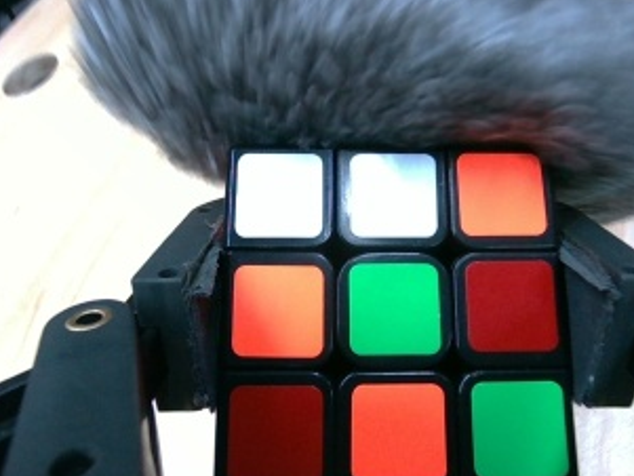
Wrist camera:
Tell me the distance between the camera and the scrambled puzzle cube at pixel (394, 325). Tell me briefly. Roughly 0.080 metres.
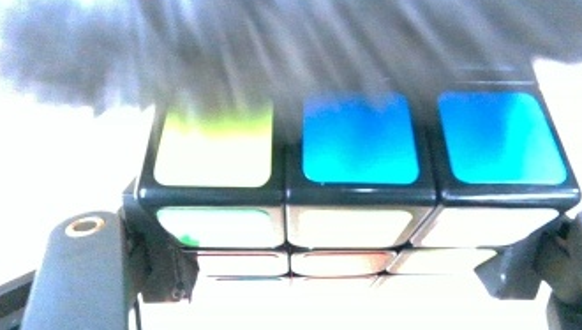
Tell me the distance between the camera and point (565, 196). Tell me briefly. Roughly 0.066 metres.
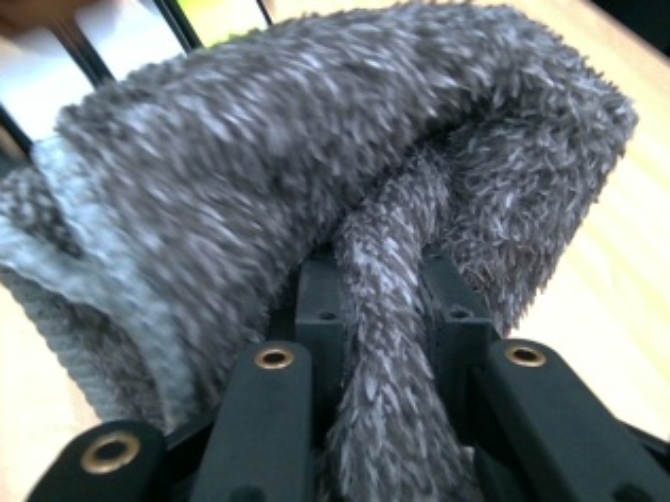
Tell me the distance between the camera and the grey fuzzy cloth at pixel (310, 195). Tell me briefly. Roughly 0.086 metres.
